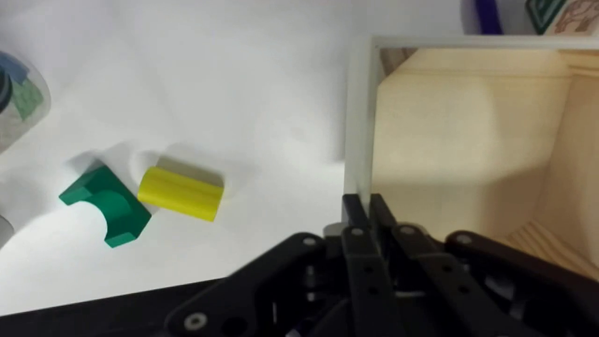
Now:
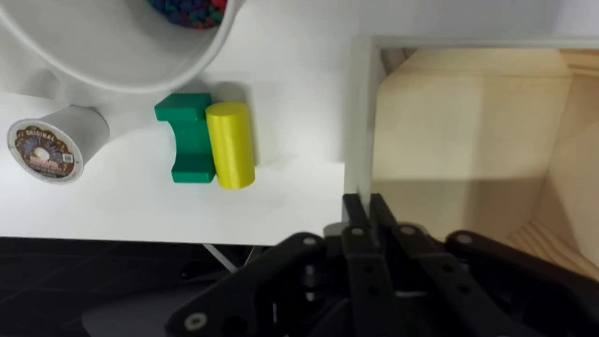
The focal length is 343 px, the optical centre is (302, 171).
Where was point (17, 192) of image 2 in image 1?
out of view
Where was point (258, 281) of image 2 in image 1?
on the gripper
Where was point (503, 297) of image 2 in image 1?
on the gripper
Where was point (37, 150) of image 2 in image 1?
out of view
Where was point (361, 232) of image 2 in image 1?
on the gripper
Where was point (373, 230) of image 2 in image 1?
on the gripper
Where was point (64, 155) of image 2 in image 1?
out of view
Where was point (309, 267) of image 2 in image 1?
on the gripper
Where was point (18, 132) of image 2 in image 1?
out of view
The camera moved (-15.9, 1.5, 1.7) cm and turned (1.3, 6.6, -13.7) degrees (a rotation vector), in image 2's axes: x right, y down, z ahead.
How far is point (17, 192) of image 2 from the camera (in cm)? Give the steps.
In image 1: out of view, so can't triangulate
Depth: about 30.9 cm
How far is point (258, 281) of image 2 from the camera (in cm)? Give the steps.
In image 1: it moves with the camera, so can't triangulate
Depth: about 9.9 cm
